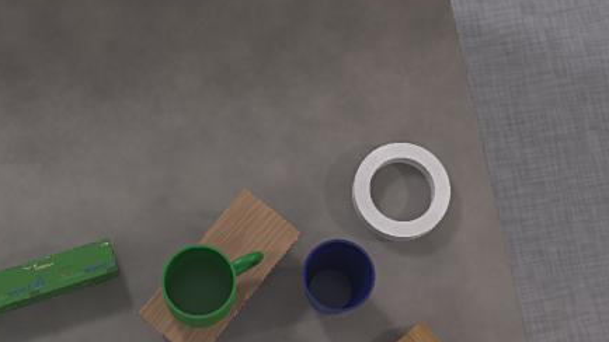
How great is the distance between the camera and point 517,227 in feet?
7.084

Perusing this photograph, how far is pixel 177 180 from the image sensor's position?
147.5cm

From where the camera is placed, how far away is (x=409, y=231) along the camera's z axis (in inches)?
57.20

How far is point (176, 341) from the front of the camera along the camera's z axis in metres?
1.370

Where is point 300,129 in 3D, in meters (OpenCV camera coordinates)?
(-0.004, -0.049, 1.499)

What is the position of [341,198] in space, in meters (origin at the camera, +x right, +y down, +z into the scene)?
(0.043, 0.032, 1.482)

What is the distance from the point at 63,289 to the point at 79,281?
23 mm

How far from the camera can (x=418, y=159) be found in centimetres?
147.5

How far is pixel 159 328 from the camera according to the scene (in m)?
1.372

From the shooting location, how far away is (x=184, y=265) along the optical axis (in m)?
1.386

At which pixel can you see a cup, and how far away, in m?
[337, 276], 1.455 m

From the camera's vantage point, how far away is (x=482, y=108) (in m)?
2.207
